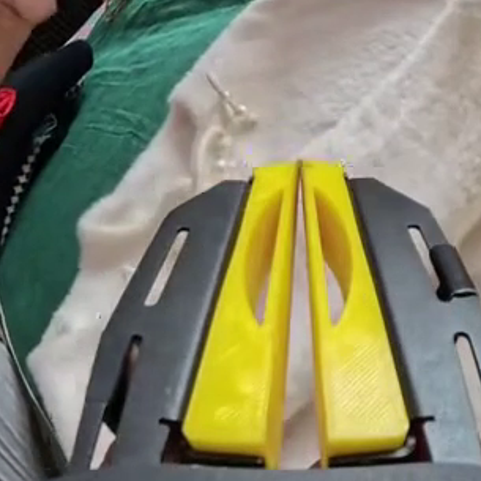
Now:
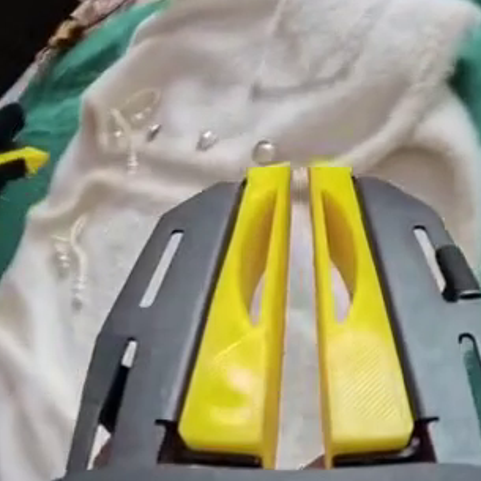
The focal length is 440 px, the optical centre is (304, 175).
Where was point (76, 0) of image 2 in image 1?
out of view
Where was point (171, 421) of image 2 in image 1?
on the gripper
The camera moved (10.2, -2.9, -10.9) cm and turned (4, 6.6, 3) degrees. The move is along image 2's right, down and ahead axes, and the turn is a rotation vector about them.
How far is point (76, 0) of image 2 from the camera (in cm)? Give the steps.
In image 1: out of view, so can't triangulate
Estimated depth ≈ 137.2 cm
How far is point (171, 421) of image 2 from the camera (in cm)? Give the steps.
In image 1: it moves with the camera, so can't triangulate
Estimated depth ≈ 6.0 cm
